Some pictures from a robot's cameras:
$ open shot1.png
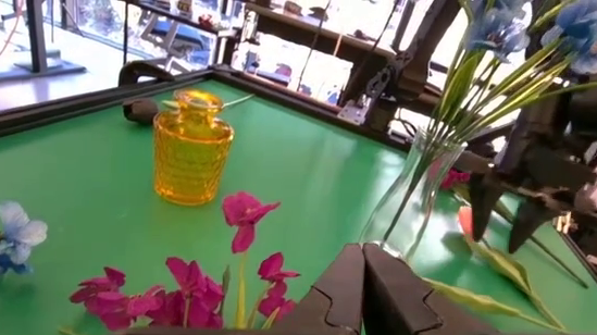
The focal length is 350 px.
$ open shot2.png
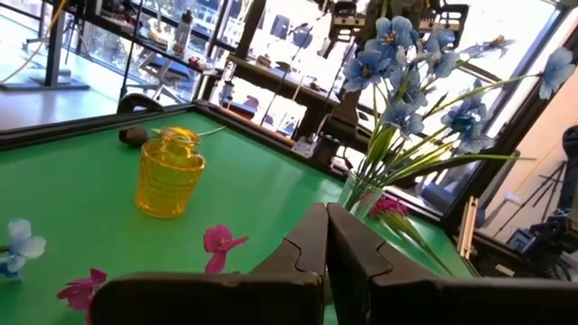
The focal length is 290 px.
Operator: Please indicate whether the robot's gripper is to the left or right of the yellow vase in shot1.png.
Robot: right
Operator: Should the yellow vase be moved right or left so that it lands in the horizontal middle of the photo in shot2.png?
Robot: right
